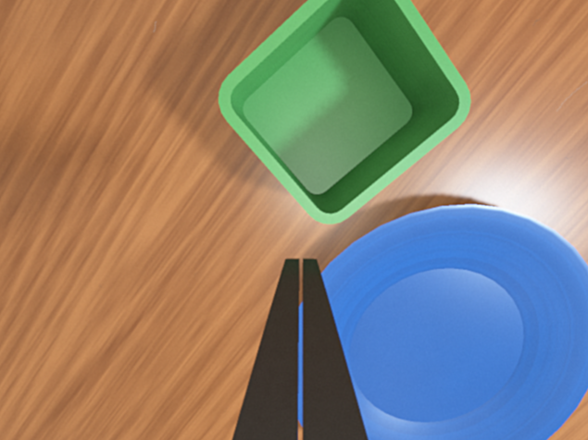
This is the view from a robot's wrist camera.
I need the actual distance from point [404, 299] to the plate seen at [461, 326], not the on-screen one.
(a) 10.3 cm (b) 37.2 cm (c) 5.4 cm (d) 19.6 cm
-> (c)
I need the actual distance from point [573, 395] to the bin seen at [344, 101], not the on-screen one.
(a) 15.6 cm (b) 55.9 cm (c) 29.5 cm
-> (c)
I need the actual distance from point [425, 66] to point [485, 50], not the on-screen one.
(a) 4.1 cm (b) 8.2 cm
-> (b)
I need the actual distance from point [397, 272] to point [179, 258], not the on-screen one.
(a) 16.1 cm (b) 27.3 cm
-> (a)
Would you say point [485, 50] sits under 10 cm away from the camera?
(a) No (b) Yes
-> (a)
